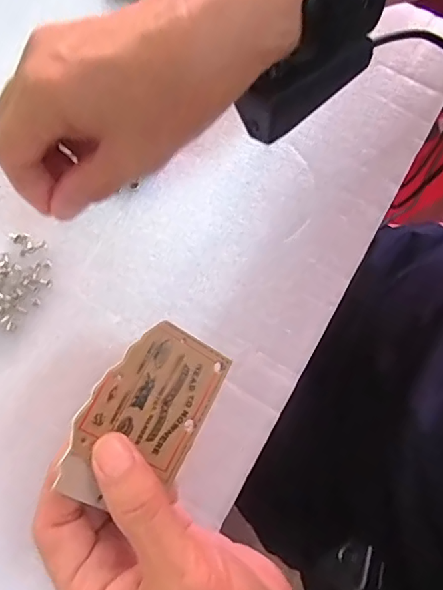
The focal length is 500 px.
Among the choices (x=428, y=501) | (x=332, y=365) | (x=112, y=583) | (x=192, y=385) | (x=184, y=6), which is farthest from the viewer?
(x=332, y=365)

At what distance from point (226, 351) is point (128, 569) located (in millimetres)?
122

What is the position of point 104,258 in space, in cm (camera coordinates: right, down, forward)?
(-6.9, -2.2, 29.4)

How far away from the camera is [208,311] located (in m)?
0.293

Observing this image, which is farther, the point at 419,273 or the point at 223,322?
the point at 419,273

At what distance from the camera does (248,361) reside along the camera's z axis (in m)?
0.293

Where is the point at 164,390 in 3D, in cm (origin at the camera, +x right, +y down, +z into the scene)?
(-2.6, 4.4, 23.5)

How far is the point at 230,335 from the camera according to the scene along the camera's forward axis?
0.293 m

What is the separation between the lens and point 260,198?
30.6cm

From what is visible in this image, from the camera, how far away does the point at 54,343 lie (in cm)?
28.6

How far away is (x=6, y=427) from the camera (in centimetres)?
28.0

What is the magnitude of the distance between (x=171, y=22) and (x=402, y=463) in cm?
27.0

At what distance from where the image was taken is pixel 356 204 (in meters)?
0.311

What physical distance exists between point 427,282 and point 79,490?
27.9cm

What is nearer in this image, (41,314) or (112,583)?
(112,583)

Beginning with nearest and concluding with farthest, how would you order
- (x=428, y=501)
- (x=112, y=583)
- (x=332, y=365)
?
1. (x=112, y=583)
2. (x=428, y=501)
3. (x=332, y=365)

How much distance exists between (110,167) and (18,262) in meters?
0.108

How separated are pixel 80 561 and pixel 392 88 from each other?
1.030ft

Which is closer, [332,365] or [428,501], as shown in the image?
[428,501]

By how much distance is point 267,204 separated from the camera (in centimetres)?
30.6

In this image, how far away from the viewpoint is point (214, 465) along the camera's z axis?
284mm

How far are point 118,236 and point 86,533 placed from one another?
158mm

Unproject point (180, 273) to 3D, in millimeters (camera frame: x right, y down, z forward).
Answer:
(-24, -13, 297)
